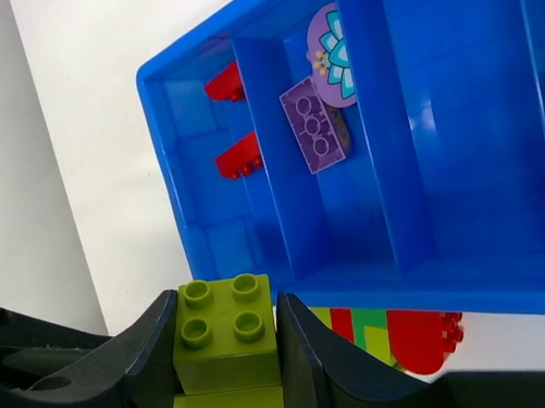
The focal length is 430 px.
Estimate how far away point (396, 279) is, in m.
0.259
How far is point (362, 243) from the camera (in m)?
0.333
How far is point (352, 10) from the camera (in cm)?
24.5
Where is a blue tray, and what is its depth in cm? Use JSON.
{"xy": [448, 212], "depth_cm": 28.1}
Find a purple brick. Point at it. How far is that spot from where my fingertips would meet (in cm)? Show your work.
Where the fingertips would meet: at (229, 299), depth ≈ 14.9 cm
Purple brick: at (318, 123), depth ≈ 30.6 cm
Forward = object depth − fingertip depth = 30.6 − 14.9 = 15.7 cm
Right of the fingertips ≈ 6.0 cm
Down from the fingertips ≈ -10.3 cm
Distance = √(forward² + right² + down²) = √(15.7² + 6.0² + (-10.3)²) = 19.7 cm
